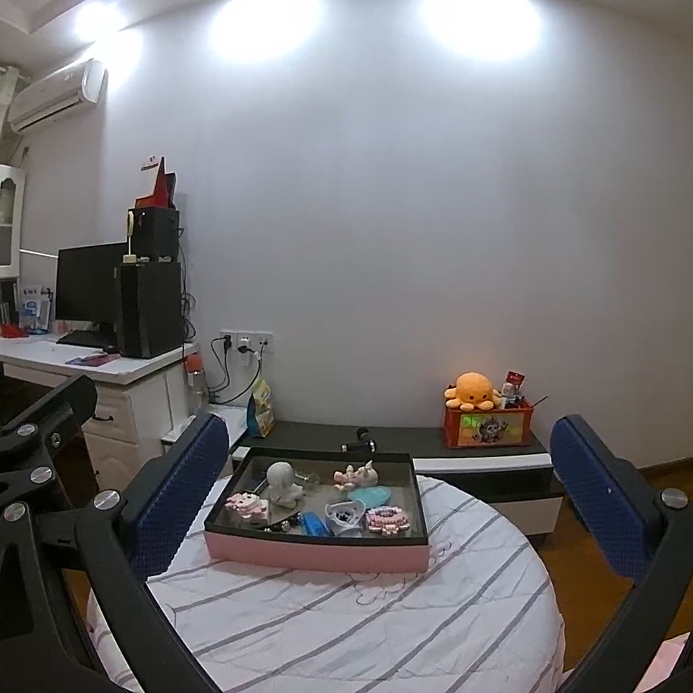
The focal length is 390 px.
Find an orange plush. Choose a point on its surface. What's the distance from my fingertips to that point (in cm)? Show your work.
Where the fingertips would meet: pixel (389, 414), depth ≈ 12.9 cm
Orange plush: pixel (472, 392), depth ≈ 137.3 cm
Ahead = object depth - fingertip depth = 137.3 - 12.9 = 124.4 cm
Right of the fingertips ≈ 31.6 cm
Down from the fingertips ≈ 27.1 cm
Straight-line distance = sqrt(ahead^2 + right^2 + down^2) = sqrt(124.4^2 + 31.6^2 + 27.1^2) = 131.2 cm
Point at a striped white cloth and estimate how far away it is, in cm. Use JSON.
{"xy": [476, 623], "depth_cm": 29.7}
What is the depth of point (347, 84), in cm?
145.5
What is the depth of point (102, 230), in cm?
154.6
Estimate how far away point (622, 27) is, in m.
1.37
